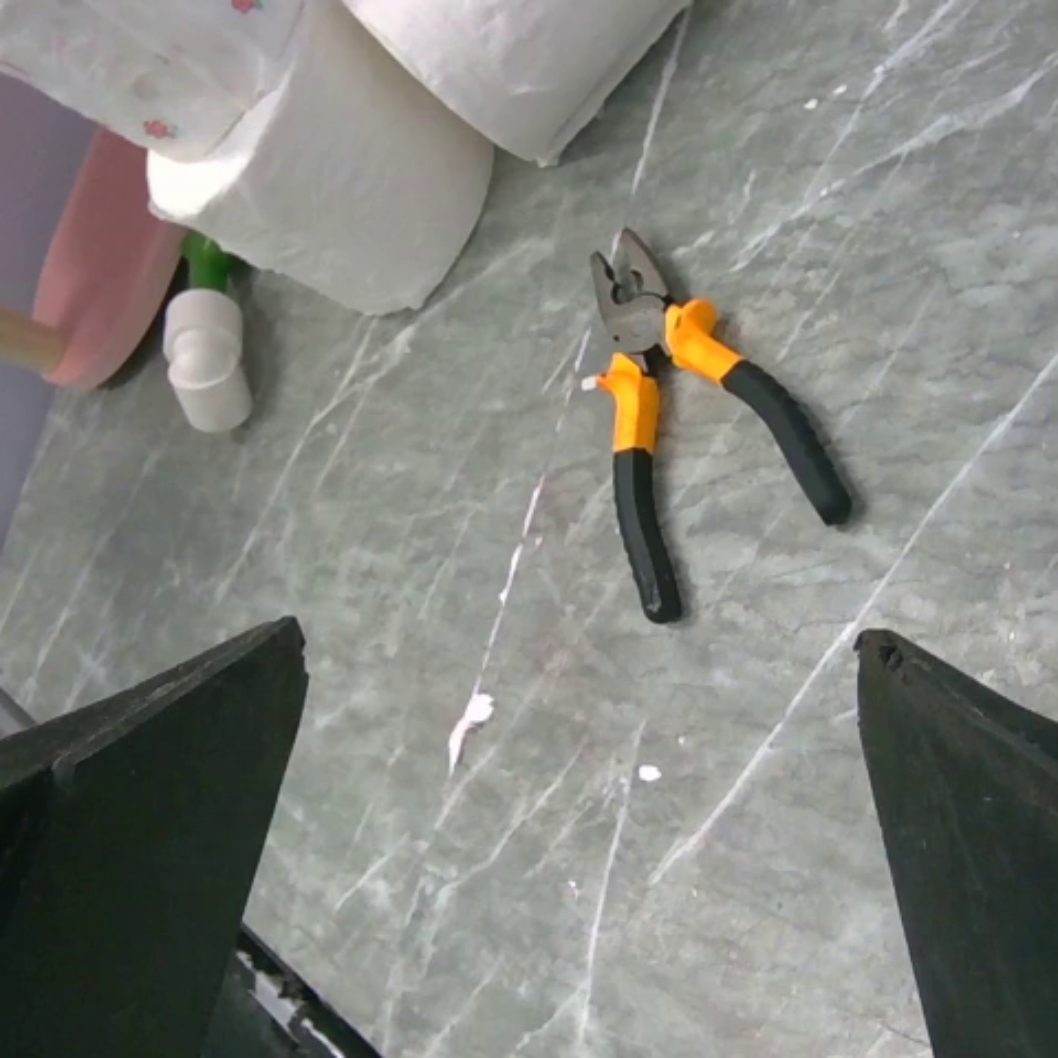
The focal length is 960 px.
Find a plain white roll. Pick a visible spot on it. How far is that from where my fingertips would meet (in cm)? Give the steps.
Where the fingertips would meet: at (573, 645), depth ≈ 14.9 cm
Plain white roll: at (336, 188), depth ≈ 37.1 cm
Ahead = object depth - fingertip depth = 37.1 - 14.9 = 22.2 cm
Right of the fingertips ≈ -10.1 cm
Down from the fingertips ≈ -15.0 cm
Total distance = sqrt(ahead^2 + right^2 + down^2) = sqrt(22.2^2 + (-10.1)^2 + (-15.0)^2) = 28.6 cm
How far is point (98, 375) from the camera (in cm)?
59.1
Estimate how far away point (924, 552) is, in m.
0.26
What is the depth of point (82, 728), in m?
0.10
